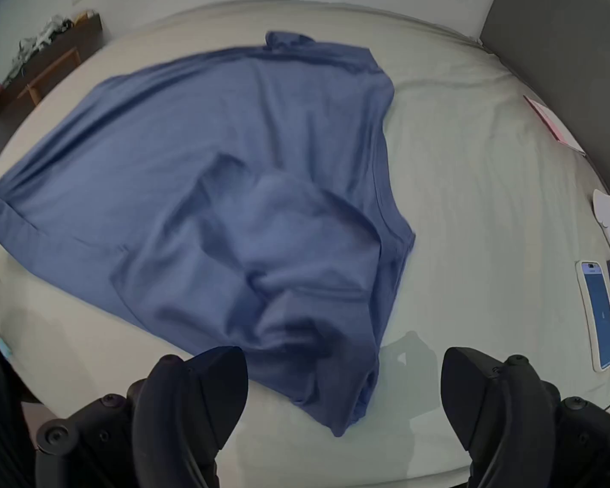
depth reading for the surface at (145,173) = 23 centimetres
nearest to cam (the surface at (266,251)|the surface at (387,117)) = the surface at (266,251)
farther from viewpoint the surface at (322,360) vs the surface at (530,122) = the surface at (530,122)
